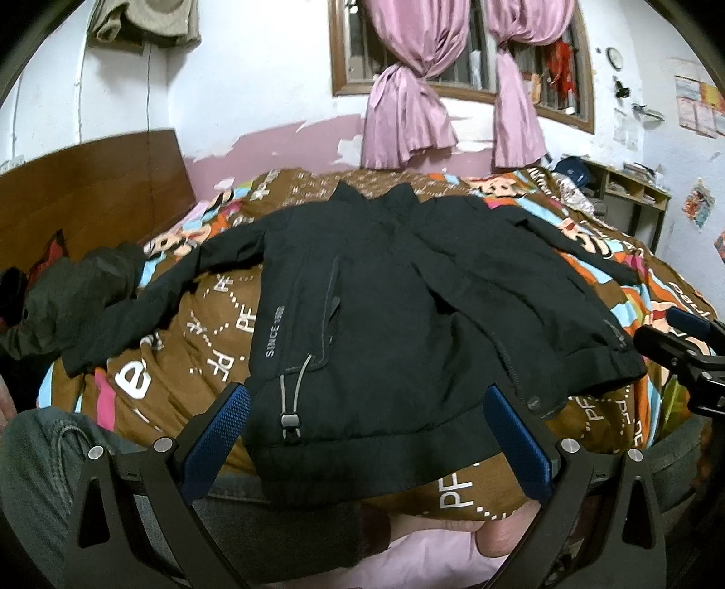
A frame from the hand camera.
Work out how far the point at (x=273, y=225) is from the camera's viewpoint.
36.4 centimetres
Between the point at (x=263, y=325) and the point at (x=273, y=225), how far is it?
20.5 centimetres
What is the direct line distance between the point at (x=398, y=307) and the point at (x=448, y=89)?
146.7 centimetres
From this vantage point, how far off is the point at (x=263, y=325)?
21.1 centimetres
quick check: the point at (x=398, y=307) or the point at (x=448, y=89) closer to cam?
The point at (x=398, y=307)
